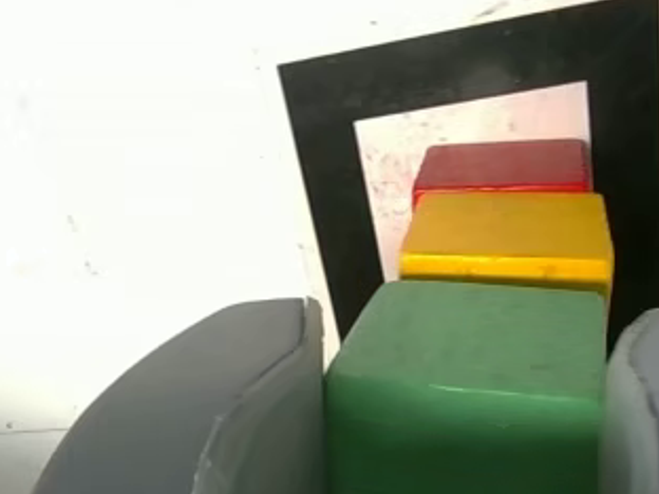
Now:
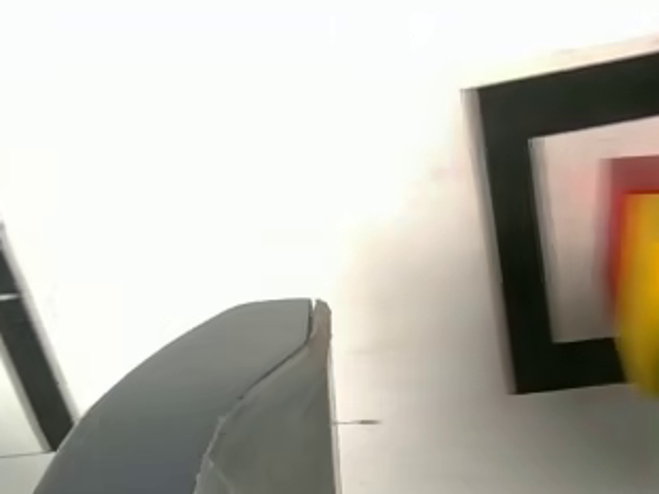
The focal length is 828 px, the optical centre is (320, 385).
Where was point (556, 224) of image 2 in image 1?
[378, 217]
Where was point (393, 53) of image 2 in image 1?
[192, 26]
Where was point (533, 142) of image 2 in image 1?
[358, 126]
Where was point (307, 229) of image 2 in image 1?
[124, 216]
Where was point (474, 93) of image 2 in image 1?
[282, 71]
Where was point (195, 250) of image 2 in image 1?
[15, 236]
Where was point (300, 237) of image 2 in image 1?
[119, 225]
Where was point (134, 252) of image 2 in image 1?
out of view
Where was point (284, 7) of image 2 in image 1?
out of view
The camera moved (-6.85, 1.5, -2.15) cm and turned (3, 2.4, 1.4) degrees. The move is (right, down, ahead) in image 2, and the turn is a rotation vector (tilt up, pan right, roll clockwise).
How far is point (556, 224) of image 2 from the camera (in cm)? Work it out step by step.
Match in image 1: (378, 217)
Lens distortion: small
Corrected for the turn = (378, 217) rotated by (-3, -2.4, -1.4) degrees = (339, 261)
Disparity in x = 339 - 556 = -217 px
Pixels from centre = 339 - 320 = 19 px
Depth = (focal length × move right - pixels from centre × move ahead) / disparity = (828 × (-6.85) - 19 × (-2.15)) / (-217) = (-5671.8 - (-40.85)) / (-217) = -5630.95 / (-217) = 25.9 cm
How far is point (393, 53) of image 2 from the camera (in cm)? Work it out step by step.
Match in image 1: (192, 26)
Lens distortion: small
Corrected for the turn = (192, 26) rotated by (-3, -2.4, -1.4) degrees = (151, 78)
Disparity in x = 151 - 393 = -242 px
Pixels from centre = 151 - 320 = -169 px
Depth = (focal length × move right - pixels from centre × move ahead) / disparity = (828 × (-6.85) - (-169) × (-2.15)) / (-242) = (-5671.8 - 363.35) / (-242) = -6035.15 / (-242) = 24.9 cm
